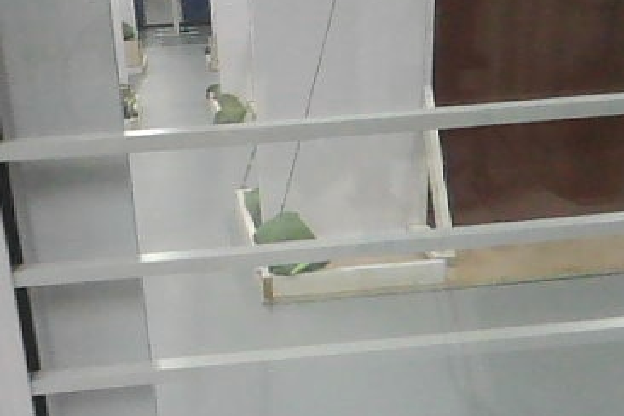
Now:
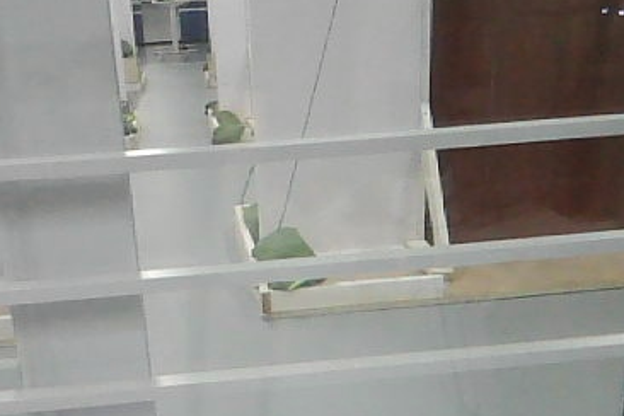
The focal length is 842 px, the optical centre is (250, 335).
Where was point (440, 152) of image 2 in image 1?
[442, 133]
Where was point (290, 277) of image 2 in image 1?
[292, 260]
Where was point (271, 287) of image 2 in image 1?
[273, 271]
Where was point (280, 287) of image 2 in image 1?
[282, 271]
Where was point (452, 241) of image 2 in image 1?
[454, 224]
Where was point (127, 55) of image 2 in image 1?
[127, 38]
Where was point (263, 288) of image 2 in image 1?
[264, 273]
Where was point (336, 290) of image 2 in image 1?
[338, 275]
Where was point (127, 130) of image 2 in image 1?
[127, 113]
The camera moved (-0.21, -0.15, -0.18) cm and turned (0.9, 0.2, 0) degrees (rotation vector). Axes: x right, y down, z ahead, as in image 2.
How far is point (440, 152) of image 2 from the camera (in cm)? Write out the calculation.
In image 1: (442, 133)
Lens distortion: small
With the camera's turn undone = (442, 133) rotated by (-0.9, -0.2, 0) degrees = (438, 147)
Parallax in y = 147 − 152 = -5 px, too small to triangulate
Depth ≈ 47.8 cm
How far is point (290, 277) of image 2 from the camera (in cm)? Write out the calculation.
In image 1: (292, 260)
Lens distortion: small
With the camera's turn undone = (292, 260) rotated by (-0.9, -0.2, 0) degrees = (289, 273)
Parallax in y = 273 − 277 = -4 px, too small to triangulate
Depth ≈ 50.4 cm
